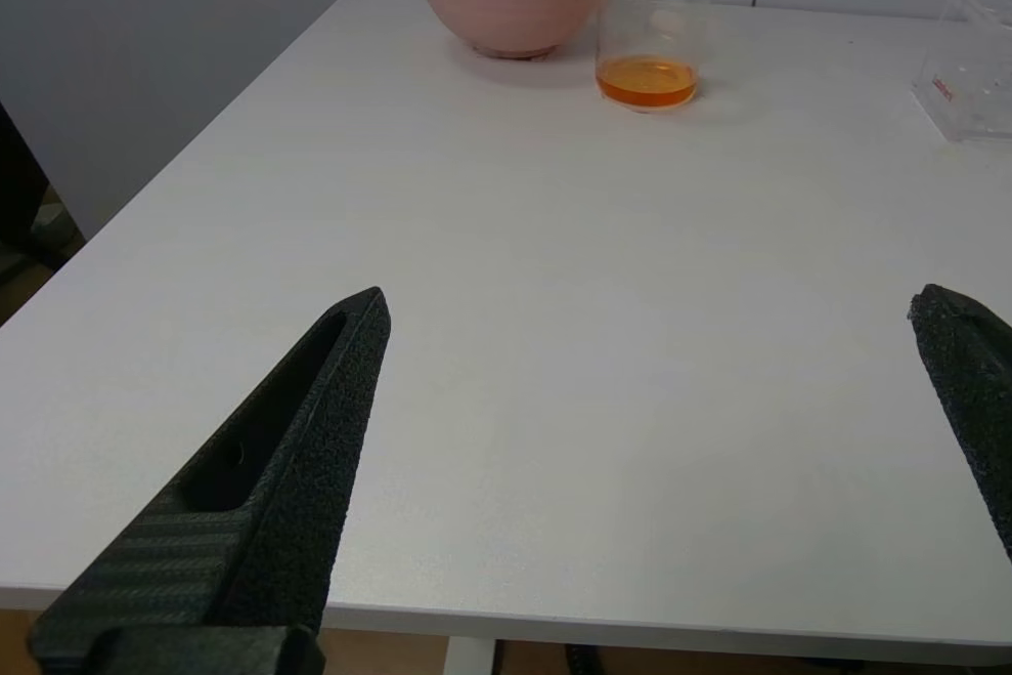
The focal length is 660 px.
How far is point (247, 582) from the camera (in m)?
0.070
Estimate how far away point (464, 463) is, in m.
0.248
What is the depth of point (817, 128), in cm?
44.6
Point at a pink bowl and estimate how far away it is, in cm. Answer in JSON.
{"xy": [519, 8], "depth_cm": 46.0}
